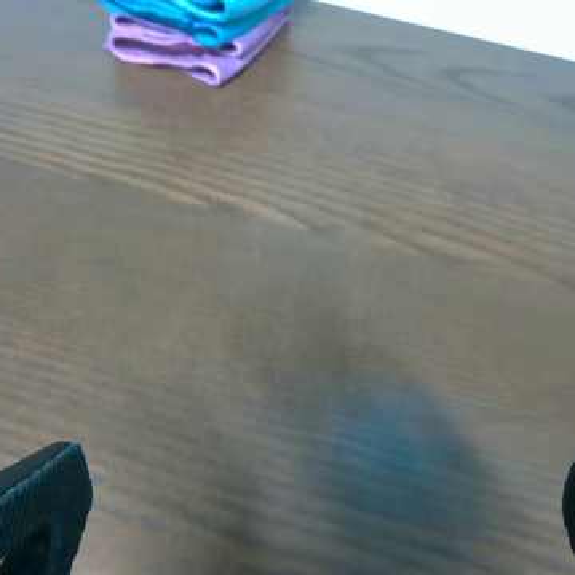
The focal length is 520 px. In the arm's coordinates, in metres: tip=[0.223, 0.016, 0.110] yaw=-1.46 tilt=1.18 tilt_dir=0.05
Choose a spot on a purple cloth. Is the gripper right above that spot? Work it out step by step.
Purple cloth: pixel (144, 42)
Where the gripper would land: below the picture
Offset right in the picture: about -0.127 m
Offset up in the picture: about 0.374 m
Picture right, in the arm's axes = (cos(yaw), sin(yaw)) = (cos(-1.46), sin(-1.46)) = (0.111, -0.994)
Picture up, in the arm's axes = (-sin(yaw), cos(yaw)) = (0.994, 0.111)
Move = offset right * picture right + offset up * picture up = -0.127 * (0.111, -0.994) + 0.374 * (0.994, 0.111) = (0.358, 0.168) m
New position = tip + move = (0.223, 0.016) + (0.358, 0.168) = (0.581, 0.184) m
Length of the move = sqrt(0.358^2 + 0.168^2) = 0.395 m
Lined up (within 0.02 m)? 0.395 >= 0.02, so no
